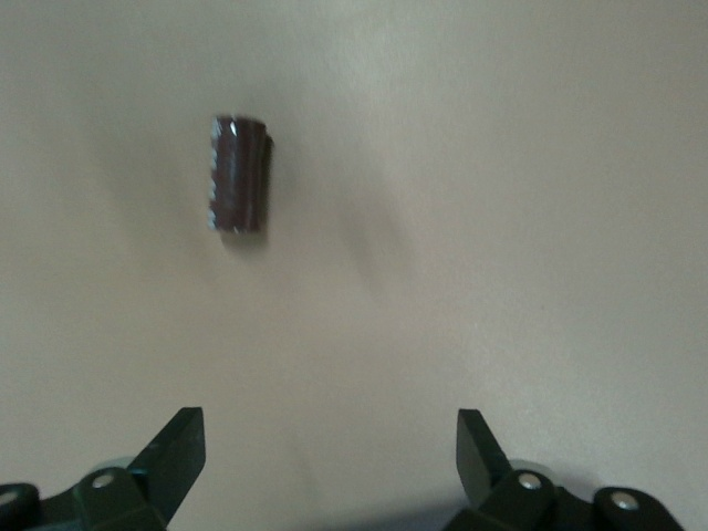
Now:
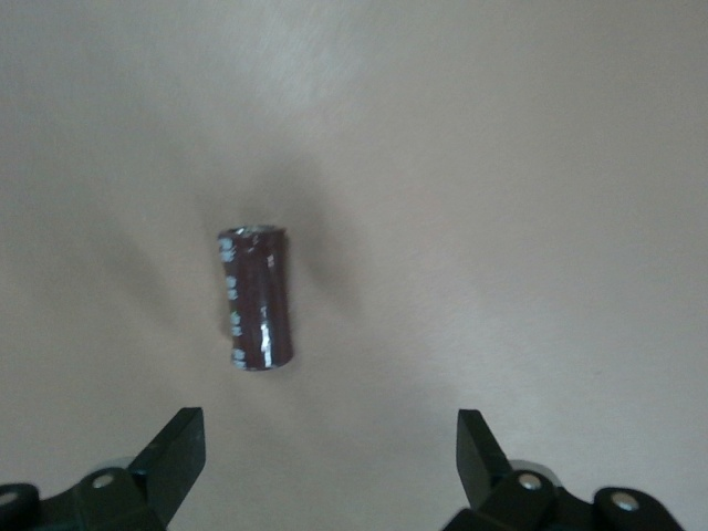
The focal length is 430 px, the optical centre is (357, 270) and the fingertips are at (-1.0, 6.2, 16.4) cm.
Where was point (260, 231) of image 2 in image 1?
[242, 118]
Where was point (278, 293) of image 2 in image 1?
[251, 172]
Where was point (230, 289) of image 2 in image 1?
[212, 160]
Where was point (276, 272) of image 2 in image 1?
[254, 158]
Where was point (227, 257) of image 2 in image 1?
[214, 135]
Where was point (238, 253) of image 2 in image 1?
[222, 132]
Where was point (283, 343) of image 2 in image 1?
[250, 214]
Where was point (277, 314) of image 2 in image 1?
[247, 189]
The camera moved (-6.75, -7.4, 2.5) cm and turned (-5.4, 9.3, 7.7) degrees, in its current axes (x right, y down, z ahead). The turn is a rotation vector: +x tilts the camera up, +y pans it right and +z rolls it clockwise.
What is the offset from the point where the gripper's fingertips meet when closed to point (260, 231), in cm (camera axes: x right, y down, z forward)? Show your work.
Match in image 1: (242, 118)
Lens distortion: small
With the camera's turn undone = (242, 118) rotated by (5.4, -9.3, -7.7) degrees = (132, 83)
Disparity in y = 83 - 231 = -148 px
Pixels from centre = 83 - 270 = -187 px
Depth = (focal length × move down - pixels from centre × move ahead) / disparity = (430 × (-7.4) - (-187) × 2.5) / (-148) = (-3182 - (-467.5)) / (-148) = -2714.5 / (-148) = 18.3 cm
Right of the camera = (x - centre x) × depth / focal length = (260 - 357) × 18.3 / 430 = -4.1 cm
Down from the camera = (y - centre y) × depth / focal length = (231 - 270) × 18.3 / 430 = -1.7 cm
Offset = (right, down, depth) - fingertips = (-4.1, -1.7, 18.3) - (-1.0, 6.2, 16.4) = (-3.1, -7.9, 1.9) cm
If I closed now, would that point be between the fingertips? no
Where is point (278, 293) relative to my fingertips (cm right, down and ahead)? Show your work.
Match in image 1: (251, 172)
Lens distortion: small
With the camera's turn undone = (251, 172) rotated by (5.4, -9.3, -7.7) degrees = (153, 143)
Disparity in y = 143 - 293 = -150 px
Pixels from centre = 143 - 270 = -127 px
Depth = (focal length × move down - pixels from centre × move ahead) / disparity = (430 × (-7.4) - (-127) × 2.5) / (-150) = (-3182 - (-317.5)) / (-150) = -2864.5 / (-150) = 19.1 cm
Right of the camera = (x - centre x) × depth / focal length = (278 - 357) × 19.1 / 430 = -3.5 cm
Down from the camera = (y - centre y) × depth / focal length = (293 - 270) × 19.1 / 430 = 1.0 cm
Offset = (right, down, depth) - fingertips = (-3.5, 1.0, 19.1) - (-1.0, 6.2, 16.4) = (-2.5, -5.2, 2.7) cm
If I closed now, would that point be between the fingertips? no
